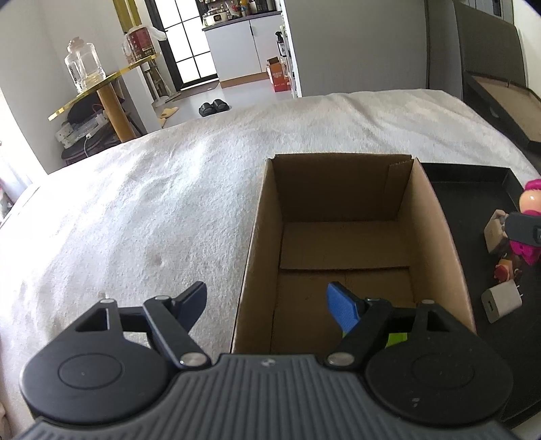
Query: Please determine whether the surface at (415, 71) is closer to the camera than the surface at (168, 97).
1) No 2) Yes
Result: 2) Yes
Query: Which one is deeper in the image, the surface at (142, 317) or the surface at (96, 214)?
1) the surface at (142, 317) 2) the surface at (96, 214)
Result: 2) the surface at (96, 214)
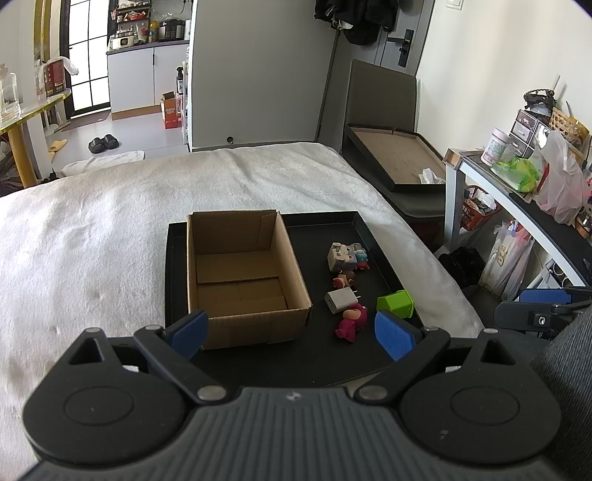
Query: Please determine whether the surface at (390, 200) is closer to the camera than the surface at (211, 64).
1) Yes 2) No
Result: 1) Yes
Query: Which one is deeper in the image, the surface at (434, 299) or the surface at (101, 102)?
1) the surface at (434, 299) 2) the surface at (101, 102)
Result: 2) the surface at (101, 102)
